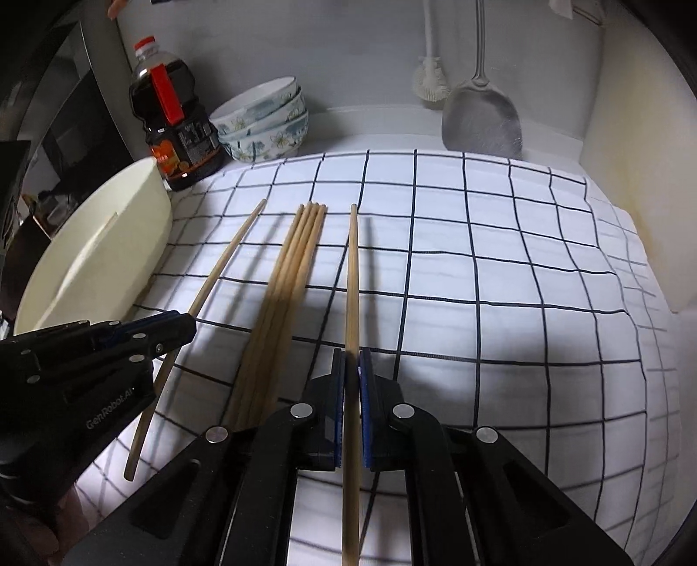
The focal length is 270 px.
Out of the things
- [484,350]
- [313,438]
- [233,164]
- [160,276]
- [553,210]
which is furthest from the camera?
[233,164]

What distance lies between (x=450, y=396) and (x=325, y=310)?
0.09 meters

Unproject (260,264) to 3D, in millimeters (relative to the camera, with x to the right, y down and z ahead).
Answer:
(-70, -25, 200)

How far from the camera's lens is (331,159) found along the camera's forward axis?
244 mm

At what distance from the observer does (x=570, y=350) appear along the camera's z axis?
0.12 meters

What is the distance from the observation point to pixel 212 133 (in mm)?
302

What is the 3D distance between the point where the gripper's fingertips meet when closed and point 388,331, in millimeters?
37

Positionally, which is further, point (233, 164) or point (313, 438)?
point (233, 164)

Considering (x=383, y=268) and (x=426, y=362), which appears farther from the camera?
(x=383, y=268)

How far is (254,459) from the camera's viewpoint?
55mm

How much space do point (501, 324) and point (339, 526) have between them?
14.6cm

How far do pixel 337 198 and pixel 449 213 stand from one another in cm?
9.9

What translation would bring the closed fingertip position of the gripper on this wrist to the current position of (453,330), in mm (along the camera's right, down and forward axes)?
(59, -17, 20)

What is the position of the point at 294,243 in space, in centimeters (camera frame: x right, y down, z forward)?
(-4.3, -4.2, 20.3)

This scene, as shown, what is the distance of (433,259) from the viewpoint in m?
0.18

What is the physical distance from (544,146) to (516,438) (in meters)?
0.39

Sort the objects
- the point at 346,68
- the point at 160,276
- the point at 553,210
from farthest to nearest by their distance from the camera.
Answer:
the point at 346,68 > the point at 160,276 > the point at 553,210

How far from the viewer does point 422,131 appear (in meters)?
0.30

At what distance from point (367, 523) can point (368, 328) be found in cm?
11.0

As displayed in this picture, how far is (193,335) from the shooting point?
141mm

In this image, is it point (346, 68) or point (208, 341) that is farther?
point (346, 68)

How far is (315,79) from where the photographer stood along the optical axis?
0.889ft

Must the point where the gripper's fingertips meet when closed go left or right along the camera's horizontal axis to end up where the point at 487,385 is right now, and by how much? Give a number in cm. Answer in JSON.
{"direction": "right", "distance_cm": 7.4}

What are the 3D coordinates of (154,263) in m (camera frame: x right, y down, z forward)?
(-0.190, -0.033, 0.208)

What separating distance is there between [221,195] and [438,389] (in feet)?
0.93

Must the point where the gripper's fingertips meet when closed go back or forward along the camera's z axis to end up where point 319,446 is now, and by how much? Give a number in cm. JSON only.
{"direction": "back", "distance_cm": 6.3}

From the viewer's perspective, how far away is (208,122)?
0.29 m
